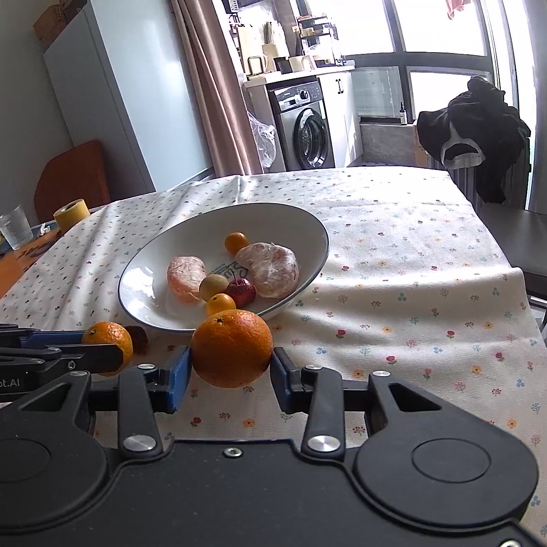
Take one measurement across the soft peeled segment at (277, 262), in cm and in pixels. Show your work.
Real size ~ 4.3 cm
Endpoints: (253, 279), (293, 252)
Size in the image = sqrt((293 - 253)**2 + (279 - 252)**2) = 48 px
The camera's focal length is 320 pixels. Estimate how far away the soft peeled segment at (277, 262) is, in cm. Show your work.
Distance from the camera = focal length * real size / size in the image = 320 * 4.3 / 48 = 28.7 cm
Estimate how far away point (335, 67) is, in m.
1.88
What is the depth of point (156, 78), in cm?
99.8
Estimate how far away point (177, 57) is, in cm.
103.3
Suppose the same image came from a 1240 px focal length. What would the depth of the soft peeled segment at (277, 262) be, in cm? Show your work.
Distance from the camera = focal length * real size / size in the image = 1240 * 4.3 / 48 = 111.1 cm
